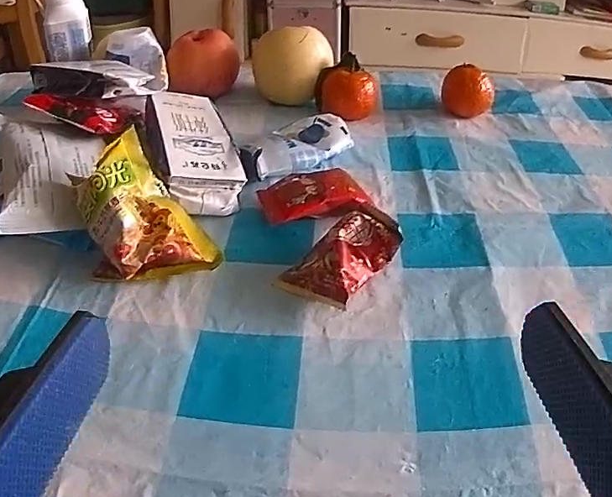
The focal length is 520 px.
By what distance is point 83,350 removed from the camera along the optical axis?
10.2 centimetres

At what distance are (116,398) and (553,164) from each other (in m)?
0.371

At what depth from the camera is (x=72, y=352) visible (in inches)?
3.81

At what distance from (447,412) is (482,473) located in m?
0.036

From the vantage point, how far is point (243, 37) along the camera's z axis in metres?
1.454

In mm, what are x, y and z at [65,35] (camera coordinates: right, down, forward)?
(-247, -207, 448)

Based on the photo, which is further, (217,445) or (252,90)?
(252,90)

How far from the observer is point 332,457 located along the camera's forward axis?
0.216 m

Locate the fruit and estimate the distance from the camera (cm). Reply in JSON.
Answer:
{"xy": [291, 65], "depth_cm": 45.2}

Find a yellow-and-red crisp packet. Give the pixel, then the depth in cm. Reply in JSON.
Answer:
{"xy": [142, 222], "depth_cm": 29.0}

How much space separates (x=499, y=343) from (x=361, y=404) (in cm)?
8.3

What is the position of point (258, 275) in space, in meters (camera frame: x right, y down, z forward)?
(-0.028, 0.017, 0.308)

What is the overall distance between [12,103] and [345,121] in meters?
0.391

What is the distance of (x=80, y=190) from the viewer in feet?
0.938

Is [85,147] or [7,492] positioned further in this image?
[85,147]

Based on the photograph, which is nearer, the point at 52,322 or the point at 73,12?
the point at 52,322

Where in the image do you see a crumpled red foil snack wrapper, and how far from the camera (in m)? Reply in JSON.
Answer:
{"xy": [339, 255], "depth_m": 0.281}

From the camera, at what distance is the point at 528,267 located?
0.304 m

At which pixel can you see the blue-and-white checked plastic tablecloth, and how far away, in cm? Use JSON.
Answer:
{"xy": [455, 376], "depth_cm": 24.7}

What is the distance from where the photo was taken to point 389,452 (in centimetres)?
21.7

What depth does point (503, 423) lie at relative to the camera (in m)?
0.223
